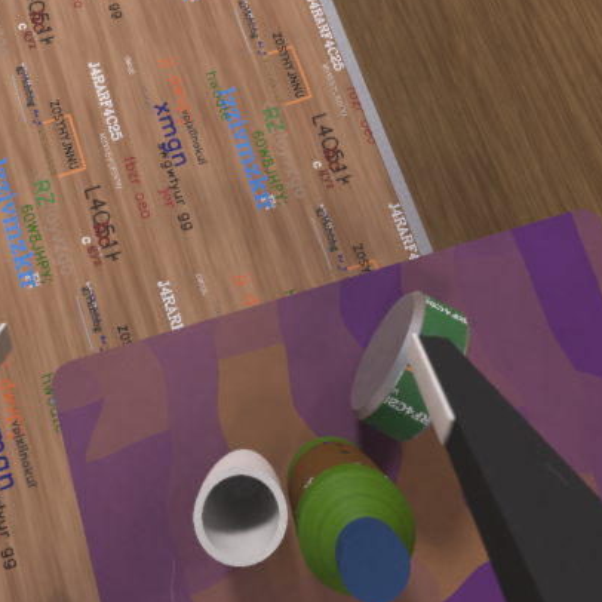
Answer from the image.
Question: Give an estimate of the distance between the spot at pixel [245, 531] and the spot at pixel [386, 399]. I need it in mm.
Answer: 111 mm

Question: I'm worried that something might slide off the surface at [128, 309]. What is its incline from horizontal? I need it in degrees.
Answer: 0 degrees

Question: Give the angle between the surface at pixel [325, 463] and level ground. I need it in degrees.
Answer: 90 degrees

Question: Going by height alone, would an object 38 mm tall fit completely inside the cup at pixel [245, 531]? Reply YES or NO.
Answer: YES

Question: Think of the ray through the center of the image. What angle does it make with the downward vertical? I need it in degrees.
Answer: 7 degrees

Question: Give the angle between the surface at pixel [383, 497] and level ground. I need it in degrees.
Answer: 55 degrees

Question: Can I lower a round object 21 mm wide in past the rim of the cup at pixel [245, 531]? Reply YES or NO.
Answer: YES

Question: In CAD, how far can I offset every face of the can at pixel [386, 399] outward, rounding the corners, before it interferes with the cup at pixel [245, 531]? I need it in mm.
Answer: 57 mm

